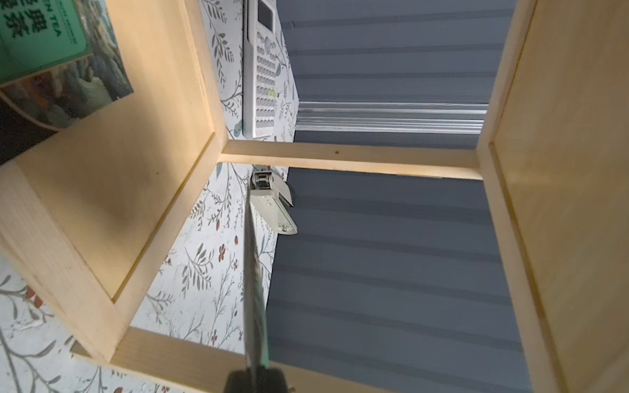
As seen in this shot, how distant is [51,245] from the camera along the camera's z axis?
0.12m

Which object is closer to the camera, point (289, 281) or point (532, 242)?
point (532, 242)

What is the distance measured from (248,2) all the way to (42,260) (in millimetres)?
321

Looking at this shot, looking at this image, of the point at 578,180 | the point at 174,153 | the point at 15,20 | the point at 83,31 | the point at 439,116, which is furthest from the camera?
the point at 439,116

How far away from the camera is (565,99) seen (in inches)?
6.14

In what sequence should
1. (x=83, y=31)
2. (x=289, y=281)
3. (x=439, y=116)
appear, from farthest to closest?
(x=439, y=116) → (x=289, y=281) → (x=83, y=31)

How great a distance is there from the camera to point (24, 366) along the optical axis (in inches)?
5.59

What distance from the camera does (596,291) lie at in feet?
0.42

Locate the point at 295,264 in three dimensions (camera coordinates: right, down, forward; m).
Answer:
(-0.037, 0.108, 0.622)

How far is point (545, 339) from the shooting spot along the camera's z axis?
6.04 inches

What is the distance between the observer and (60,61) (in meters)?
0.12

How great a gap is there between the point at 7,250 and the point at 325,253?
53.6 centimetres

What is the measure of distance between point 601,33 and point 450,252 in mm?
508

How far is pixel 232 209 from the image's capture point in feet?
1.23

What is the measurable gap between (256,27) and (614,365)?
35.5cm

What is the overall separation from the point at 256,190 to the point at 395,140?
35.8 centimetres

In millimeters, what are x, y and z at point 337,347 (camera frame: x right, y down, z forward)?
(30, 216, 573)

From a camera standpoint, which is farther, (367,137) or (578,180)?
(367,137)

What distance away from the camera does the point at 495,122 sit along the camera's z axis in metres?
0.23

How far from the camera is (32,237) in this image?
11.5 centimetres

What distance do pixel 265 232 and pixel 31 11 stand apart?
1.379 ft

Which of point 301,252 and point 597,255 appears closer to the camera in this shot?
point 597,255

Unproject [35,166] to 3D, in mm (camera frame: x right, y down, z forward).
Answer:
(-101, -10, 114)
